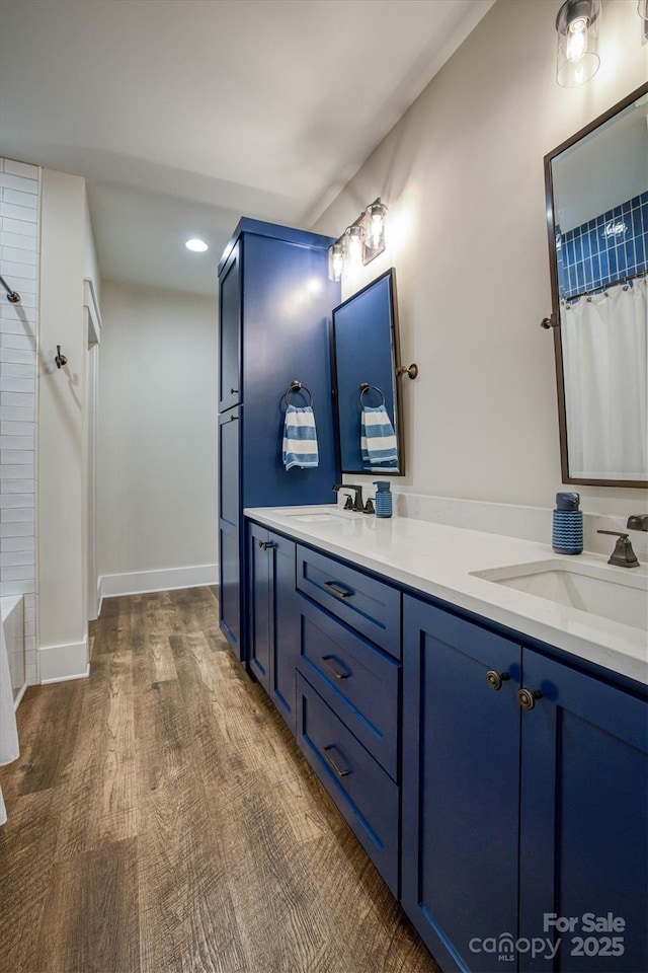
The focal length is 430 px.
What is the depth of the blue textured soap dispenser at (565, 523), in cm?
112.7
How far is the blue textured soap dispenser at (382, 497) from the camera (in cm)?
188.8
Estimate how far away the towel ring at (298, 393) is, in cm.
235.2
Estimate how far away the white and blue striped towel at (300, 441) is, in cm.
228.9
